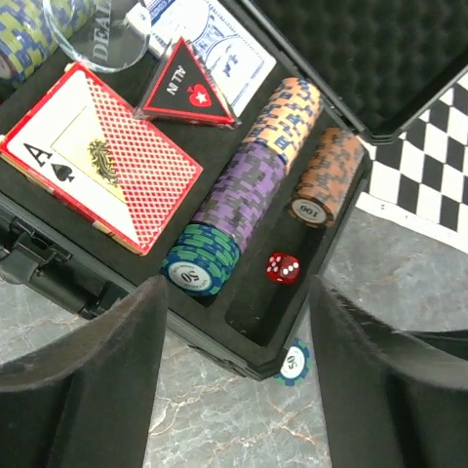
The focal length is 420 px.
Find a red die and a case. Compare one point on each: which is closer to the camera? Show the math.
Red die: at (284, 265), depth ~ 29.9 cm
Case: at (381, 65), depth ~ 34.8 cm
Comparison: 29.9 < 34.8
Closer to the camera: red die
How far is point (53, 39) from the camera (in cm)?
21.9
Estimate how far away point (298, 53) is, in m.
0.318
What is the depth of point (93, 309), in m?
0.233
